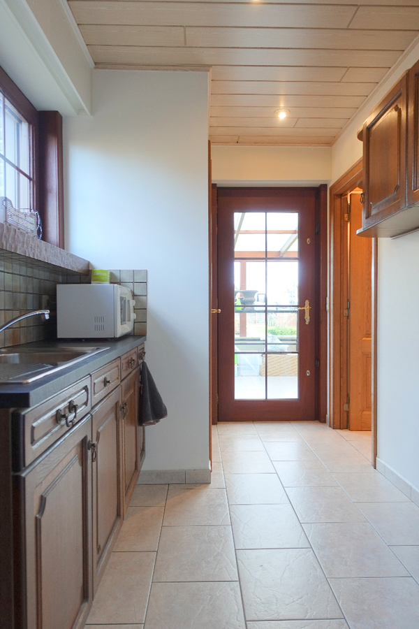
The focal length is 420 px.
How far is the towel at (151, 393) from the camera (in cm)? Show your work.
Endpoints: (144, 361), (144, 426)
Physical size ≈ 36.0 cm
Size in the image = 426 - 361 = 65 px
Distance from the camera = focal length * physical size / size in the image = 420 * 36.0 / 65 = 232.6 cm
